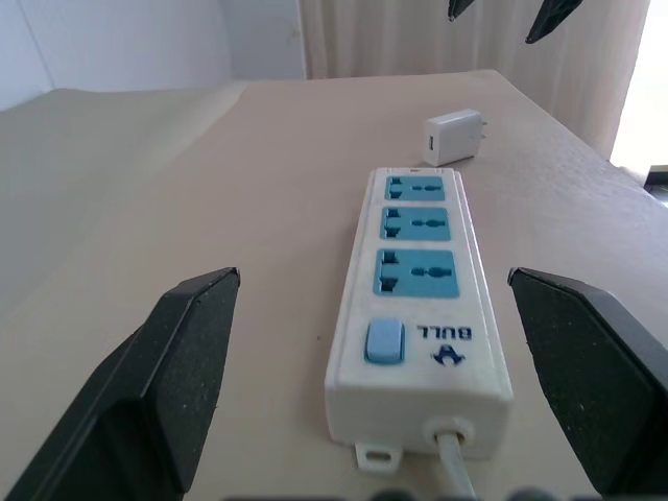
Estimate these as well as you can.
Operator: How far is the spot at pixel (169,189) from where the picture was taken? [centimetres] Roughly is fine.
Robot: approximately 35 cm
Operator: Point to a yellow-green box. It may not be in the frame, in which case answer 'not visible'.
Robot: not visible
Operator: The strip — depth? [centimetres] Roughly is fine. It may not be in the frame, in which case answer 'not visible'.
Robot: approximately 15 cm
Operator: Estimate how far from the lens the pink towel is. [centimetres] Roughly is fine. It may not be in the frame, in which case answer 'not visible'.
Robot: not visible
